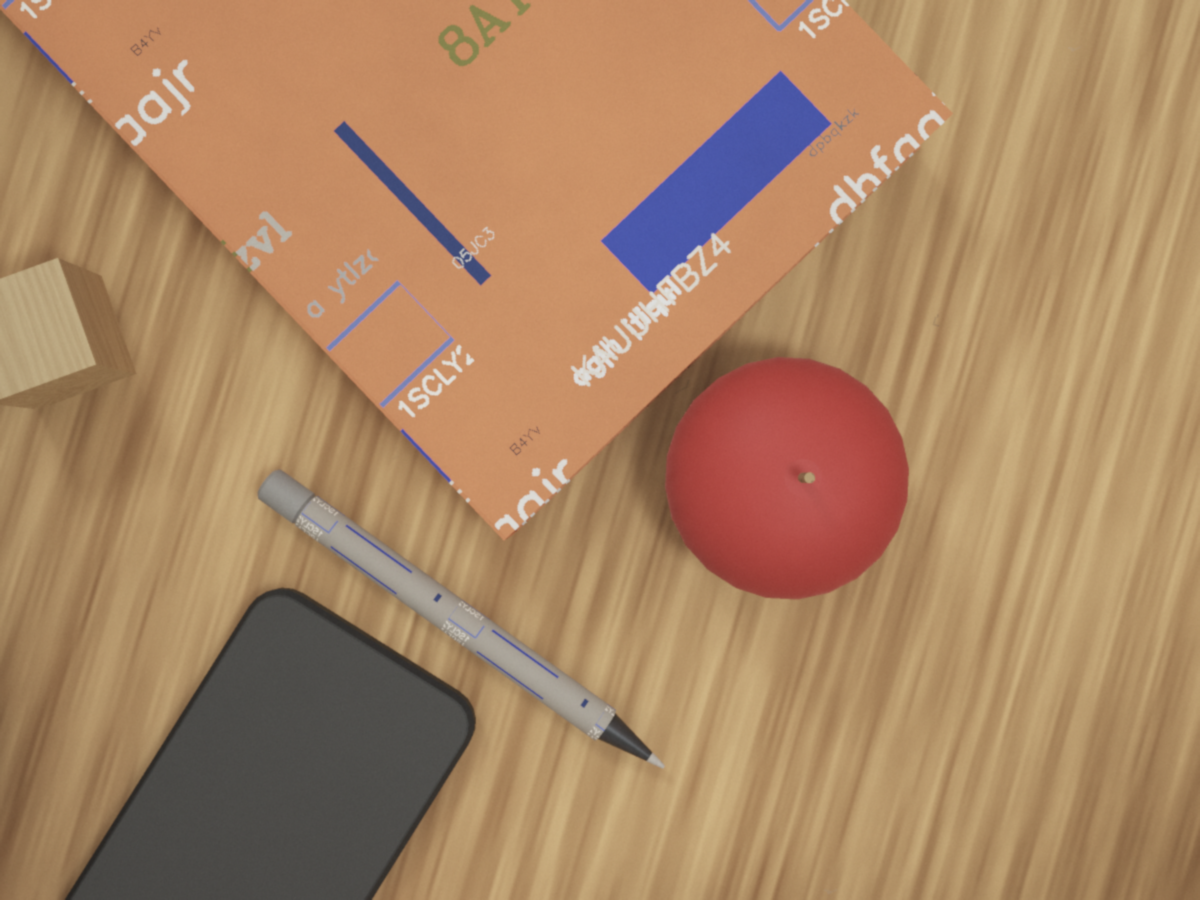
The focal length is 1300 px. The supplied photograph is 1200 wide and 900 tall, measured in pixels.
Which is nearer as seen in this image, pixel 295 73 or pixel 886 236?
pixel 295 73

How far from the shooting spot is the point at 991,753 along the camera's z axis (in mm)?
369

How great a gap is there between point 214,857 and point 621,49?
246 mm

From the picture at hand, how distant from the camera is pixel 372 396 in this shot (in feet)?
1.106

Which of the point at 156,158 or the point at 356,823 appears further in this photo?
the point at 356,823

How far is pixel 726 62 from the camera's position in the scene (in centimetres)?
33.9

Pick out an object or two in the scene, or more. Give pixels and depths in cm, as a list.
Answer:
- pen (450,614): 36.0 cm

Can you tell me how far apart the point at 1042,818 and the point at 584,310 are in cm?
19.4

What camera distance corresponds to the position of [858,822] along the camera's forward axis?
1.211ft

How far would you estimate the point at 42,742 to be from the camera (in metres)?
0.370

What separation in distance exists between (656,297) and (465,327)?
5.0 centimetres

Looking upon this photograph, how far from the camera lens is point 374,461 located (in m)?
0.371

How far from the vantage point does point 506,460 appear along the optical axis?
33.7 centimetres

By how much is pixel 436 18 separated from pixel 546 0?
0.096 feet

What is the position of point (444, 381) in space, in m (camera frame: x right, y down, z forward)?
(-0.040, -0.018, 0.337)

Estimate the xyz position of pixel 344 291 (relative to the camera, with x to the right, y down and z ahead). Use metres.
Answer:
(-0.066, -0.041, 0.338)

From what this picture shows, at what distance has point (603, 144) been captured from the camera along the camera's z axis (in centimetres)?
33.9
